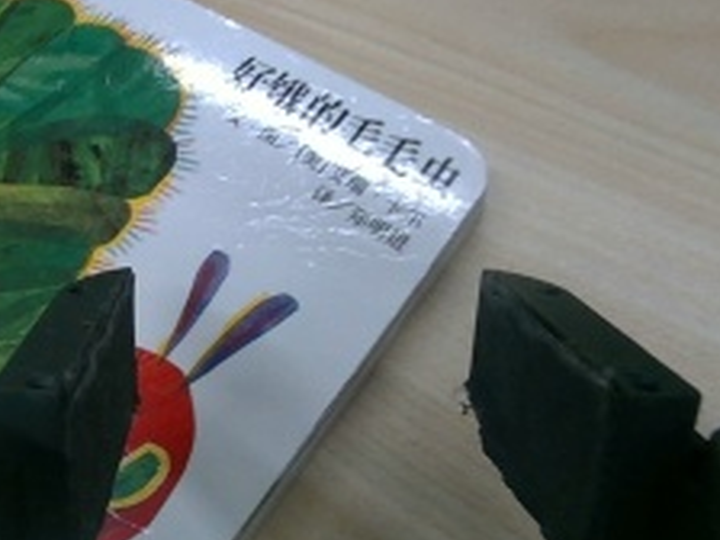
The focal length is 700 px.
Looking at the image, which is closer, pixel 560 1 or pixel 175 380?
pixel 175 380

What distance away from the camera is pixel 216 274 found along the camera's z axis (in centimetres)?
12.9

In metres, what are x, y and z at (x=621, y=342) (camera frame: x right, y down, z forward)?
(0.027, 0.008, 0.078)

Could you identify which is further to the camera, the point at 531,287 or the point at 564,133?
the point at 564,133

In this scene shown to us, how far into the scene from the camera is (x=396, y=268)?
0.128m

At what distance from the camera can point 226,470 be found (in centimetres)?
11.5

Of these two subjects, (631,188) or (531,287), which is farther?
(631,188)

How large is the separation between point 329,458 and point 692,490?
0.207ft

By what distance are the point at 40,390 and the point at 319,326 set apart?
0.065 metres

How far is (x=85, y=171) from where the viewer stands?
14.0 centimetres

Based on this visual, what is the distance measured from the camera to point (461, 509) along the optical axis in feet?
0.383

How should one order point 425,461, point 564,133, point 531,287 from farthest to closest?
point 564,133 → point 425,461 → point 531,287

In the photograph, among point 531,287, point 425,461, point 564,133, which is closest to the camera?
point 531,287

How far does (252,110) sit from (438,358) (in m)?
0.062

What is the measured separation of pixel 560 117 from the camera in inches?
5.83

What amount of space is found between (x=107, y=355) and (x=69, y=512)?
0.062ft

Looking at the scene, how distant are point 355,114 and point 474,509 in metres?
0.076

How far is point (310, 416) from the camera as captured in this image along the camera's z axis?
0.388 ft

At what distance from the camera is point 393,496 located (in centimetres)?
11.8

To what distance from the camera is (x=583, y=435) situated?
0.243 feet

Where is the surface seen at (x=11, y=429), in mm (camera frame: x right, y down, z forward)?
(-34, 15, 63)

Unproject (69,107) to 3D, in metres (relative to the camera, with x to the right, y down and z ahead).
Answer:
(-0.064, -0.036, 0.146)
